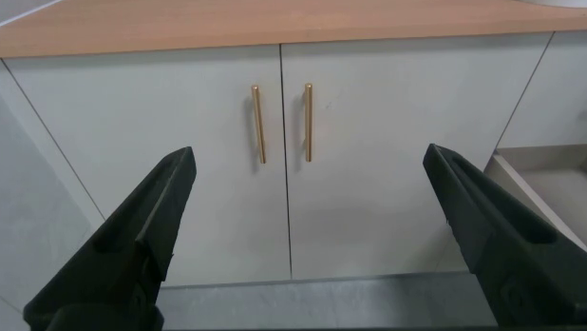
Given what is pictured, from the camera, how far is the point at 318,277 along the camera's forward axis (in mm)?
901

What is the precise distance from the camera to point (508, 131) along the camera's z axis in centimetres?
58.0

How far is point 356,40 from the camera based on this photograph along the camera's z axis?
44.1cm

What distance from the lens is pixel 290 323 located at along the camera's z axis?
0.903 meters

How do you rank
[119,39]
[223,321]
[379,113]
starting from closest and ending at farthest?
1. [119,39]
2. [379,113]
3. [223,321]

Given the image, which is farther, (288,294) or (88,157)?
(288,294)

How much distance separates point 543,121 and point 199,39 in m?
0.617

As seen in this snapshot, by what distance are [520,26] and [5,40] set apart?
71.6 centimetres

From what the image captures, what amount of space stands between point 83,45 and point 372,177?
533 millimetres

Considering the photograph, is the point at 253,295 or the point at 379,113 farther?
the point at 253,295

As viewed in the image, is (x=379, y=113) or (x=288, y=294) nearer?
(x=379, y=113)

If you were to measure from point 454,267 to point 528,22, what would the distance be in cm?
70.6

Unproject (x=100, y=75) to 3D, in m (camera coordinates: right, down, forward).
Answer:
(-0.284, -0.132, 0.444)

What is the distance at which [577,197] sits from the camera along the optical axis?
2.331ft

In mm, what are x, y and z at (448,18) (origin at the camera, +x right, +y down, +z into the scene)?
(224, -212, 448)

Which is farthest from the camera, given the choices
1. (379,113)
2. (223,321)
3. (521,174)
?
(223,321)

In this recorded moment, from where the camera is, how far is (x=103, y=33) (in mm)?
425

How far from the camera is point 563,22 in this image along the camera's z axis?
44.3 cm

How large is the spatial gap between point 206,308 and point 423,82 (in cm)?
87.5

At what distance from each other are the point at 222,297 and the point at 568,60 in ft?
3.309

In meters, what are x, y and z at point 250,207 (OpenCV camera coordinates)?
(-0.095, 0.092, 0.668)

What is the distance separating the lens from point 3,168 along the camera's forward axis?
47.0 centimetres

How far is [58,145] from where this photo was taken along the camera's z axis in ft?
1.698
